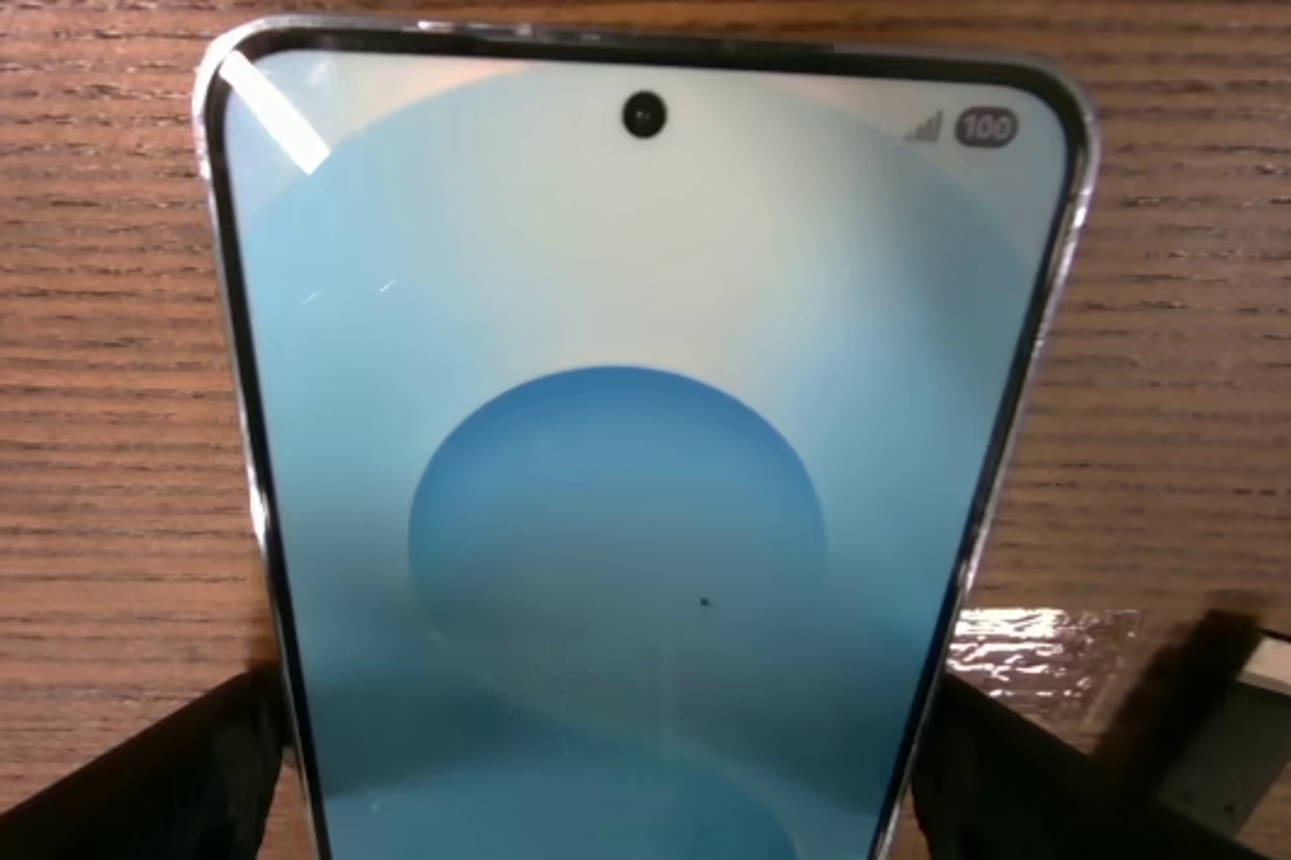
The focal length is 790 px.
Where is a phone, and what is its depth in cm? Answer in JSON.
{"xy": [640, 273], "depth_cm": 6.5}
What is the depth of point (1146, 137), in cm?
6.9
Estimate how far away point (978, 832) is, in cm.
8.0
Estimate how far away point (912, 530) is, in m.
0.08
